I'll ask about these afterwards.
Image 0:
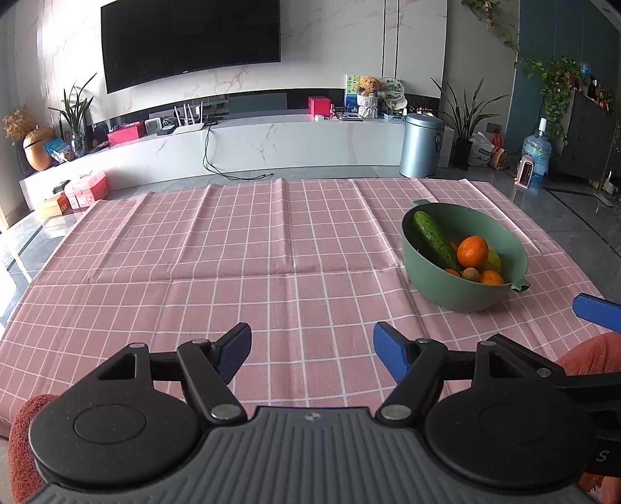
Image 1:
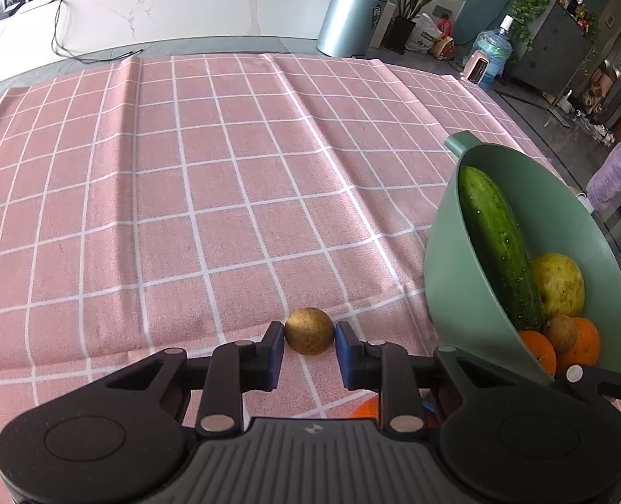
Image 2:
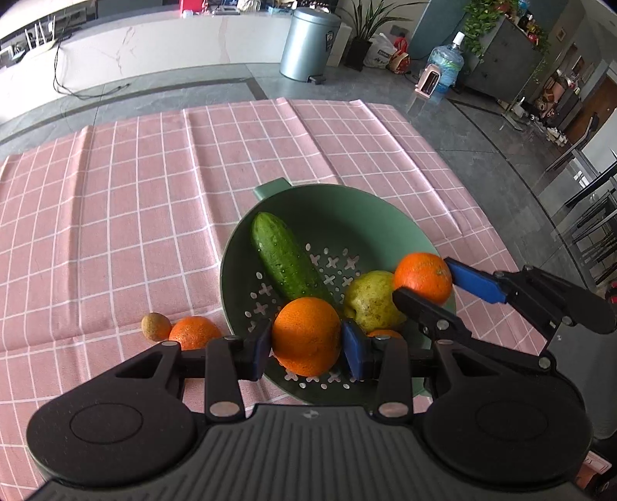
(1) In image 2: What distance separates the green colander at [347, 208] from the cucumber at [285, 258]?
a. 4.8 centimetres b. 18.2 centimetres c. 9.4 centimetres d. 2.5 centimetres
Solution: c.
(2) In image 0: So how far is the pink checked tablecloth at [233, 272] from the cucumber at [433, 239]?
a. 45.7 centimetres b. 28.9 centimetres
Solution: b.
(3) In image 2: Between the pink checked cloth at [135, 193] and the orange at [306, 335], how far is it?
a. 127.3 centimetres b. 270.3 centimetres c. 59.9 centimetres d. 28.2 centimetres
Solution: d.
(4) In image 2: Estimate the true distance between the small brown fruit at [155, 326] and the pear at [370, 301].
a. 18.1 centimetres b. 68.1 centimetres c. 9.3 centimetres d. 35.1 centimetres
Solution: a.
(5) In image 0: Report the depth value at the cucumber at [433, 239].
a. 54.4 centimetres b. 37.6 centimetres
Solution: b.
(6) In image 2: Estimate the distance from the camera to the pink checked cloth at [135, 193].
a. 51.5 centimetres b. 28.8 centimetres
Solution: b.
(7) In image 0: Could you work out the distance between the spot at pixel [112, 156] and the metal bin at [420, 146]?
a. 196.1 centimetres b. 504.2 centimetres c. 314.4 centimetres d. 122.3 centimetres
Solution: a.
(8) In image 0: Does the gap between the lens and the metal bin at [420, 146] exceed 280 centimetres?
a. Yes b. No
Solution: b.
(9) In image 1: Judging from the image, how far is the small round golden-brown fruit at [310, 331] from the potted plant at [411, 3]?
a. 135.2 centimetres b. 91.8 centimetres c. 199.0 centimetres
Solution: c.
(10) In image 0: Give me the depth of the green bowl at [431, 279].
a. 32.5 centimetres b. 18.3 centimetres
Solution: a.
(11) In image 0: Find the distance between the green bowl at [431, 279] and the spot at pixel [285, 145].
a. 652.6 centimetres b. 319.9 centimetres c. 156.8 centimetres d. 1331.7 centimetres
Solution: c.
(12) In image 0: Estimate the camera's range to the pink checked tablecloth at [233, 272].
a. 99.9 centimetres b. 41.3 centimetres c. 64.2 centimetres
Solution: b.
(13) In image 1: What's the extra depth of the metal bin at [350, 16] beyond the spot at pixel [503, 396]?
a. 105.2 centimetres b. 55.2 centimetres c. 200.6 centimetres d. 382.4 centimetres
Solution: a.
